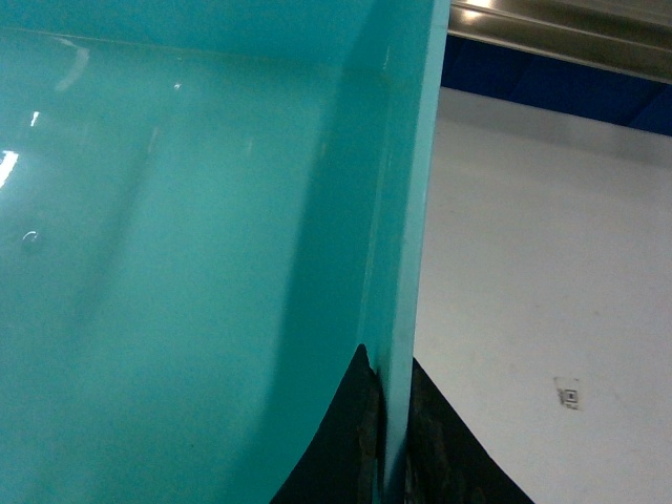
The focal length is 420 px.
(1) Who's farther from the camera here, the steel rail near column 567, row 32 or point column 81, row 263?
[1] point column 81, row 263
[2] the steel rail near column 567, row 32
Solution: [2]
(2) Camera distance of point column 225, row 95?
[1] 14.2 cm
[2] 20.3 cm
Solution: [2]
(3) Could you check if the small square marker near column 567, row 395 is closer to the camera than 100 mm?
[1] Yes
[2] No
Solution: [2]
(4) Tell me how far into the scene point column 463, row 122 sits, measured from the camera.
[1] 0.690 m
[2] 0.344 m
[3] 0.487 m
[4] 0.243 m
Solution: [2]
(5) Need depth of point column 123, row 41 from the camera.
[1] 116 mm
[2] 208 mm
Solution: [2]
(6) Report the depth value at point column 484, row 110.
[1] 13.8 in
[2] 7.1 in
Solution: [1]
